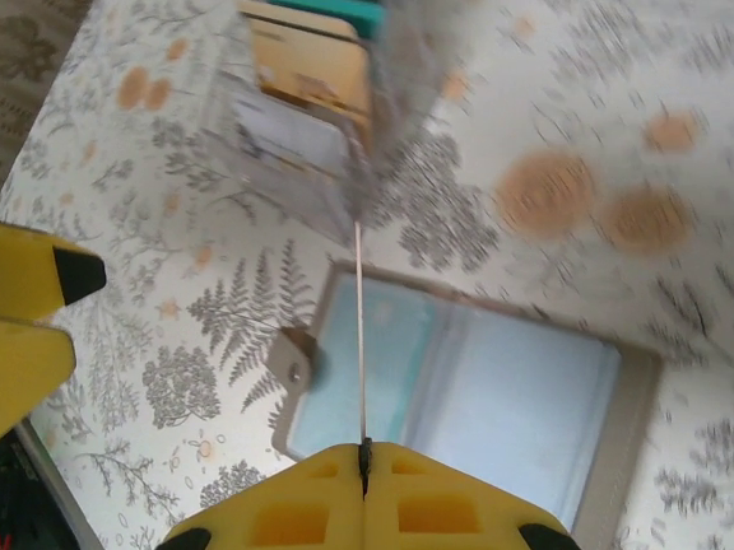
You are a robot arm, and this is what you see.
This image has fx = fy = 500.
Give me the depth of the point at 690,129. No need to be exact.
8in
Estimate the distance from the camera to the point at 167,377. No need to be exact.
12in
Estimate depth: the point at 410,64. No need to be exact.
9in
I'd like the distance from the camera to the point at 695,127. No need to be exact.
8in
Depth estimate for the point at 105,180, please. No need to be exact.
16in
If you stretched a string from the point at 410,64 straight to the point at 690,129, how long would it be? No need to be exact.
5in
I'd like the distance from the camera to the point at 475,157. No need to be exact.
10in
